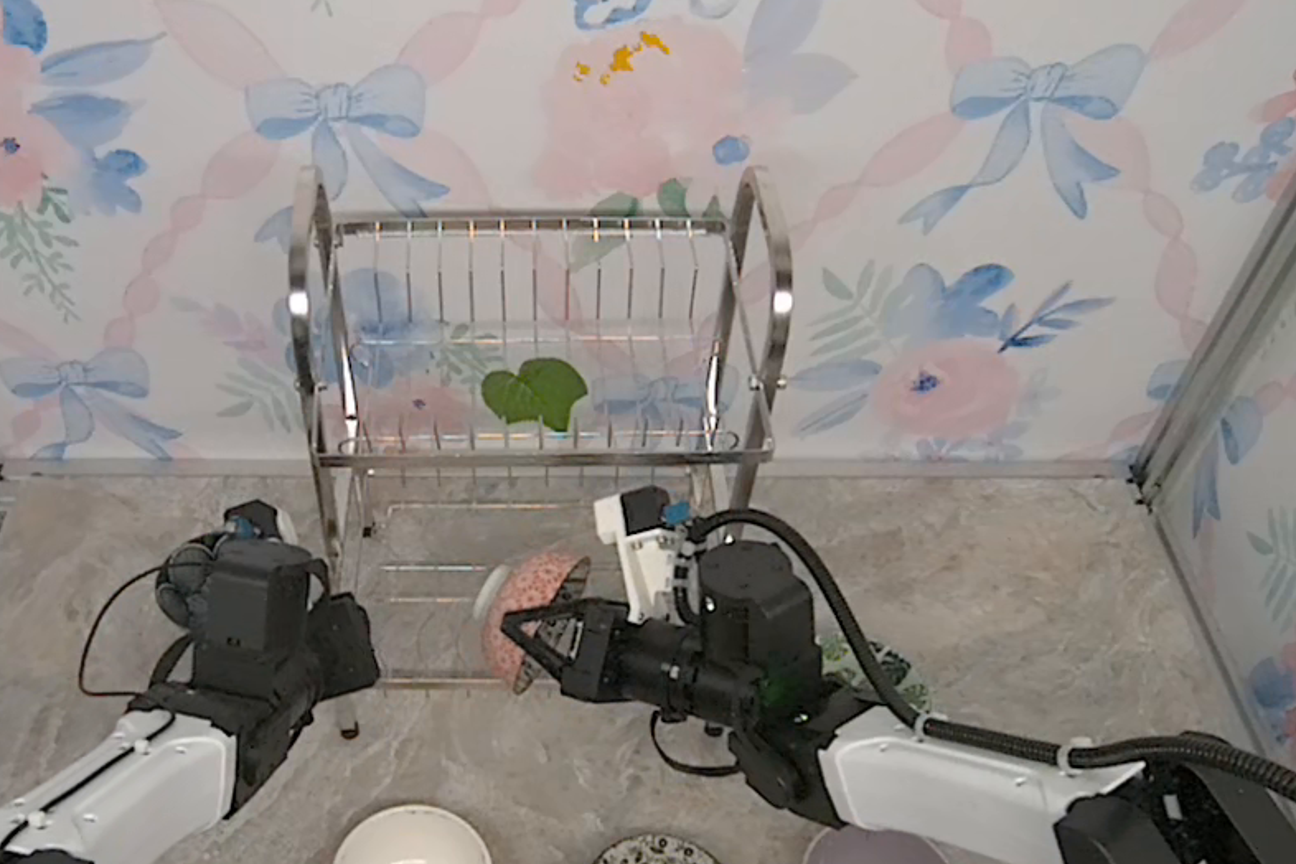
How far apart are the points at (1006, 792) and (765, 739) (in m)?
0.175
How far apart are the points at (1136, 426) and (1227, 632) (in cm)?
22.3
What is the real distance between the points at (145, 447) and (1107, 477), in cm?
97.8
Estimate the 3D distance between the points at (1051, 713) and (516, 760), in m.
0.462
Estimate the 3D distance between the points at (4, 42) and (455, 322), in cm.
43.4
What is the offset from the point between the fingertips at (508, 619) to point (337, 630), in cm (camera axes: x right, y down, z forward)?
-11.9, 0.7, -3.3
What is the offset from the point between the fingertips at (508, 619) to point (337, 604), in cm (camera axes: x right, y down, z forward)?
-11.8, -1.1, -3.9
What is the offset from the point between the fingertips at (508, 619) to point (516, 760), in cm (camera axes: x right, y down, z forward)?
0.8, 12.0, 13.4
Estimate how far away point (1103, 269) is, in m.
1.096
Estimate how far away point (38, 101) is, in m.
0.972
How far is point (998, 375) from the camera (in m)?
1.190
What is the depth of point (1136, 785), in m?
0.550
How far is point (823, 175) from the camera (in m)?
1.023
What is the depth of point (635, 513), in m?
0.826
